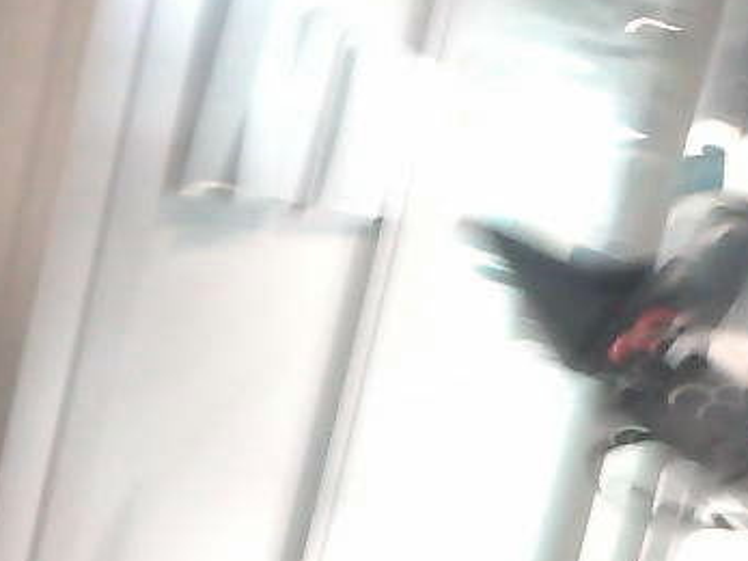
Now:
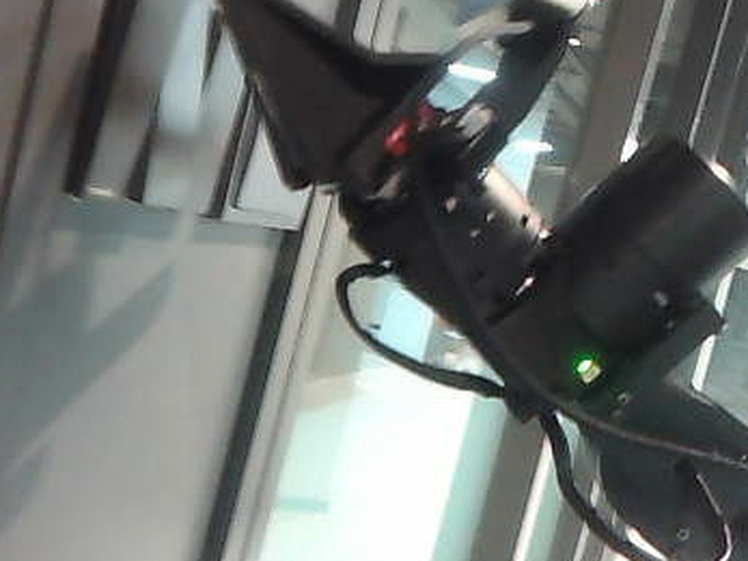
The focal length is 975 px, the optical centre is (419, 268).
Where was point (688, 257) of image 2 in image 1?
moved
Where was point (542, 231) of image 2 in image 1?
moved
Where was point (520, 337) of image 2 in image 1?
moved
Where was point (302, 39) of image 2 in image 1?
moved
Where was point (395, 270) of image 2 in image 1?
moved
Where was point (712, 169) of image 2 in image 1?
moved
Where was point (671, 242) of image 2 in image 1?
moved
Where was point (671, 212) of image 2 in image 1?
moved
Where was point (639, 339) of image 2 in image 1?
moved
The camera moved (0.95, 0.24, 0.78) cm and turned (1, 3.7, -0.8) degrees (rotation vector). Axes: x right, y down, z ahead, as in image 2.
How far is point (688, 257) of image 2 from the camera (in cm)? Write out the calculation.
In image 1: it moved, so can't triangulate
Estimated depth ≈ 37.0 cm
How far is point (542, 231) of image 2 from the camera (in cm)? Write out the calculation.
In image 1: it moved, so can't triangulate
Estimated depth ≈ 37.9 cm
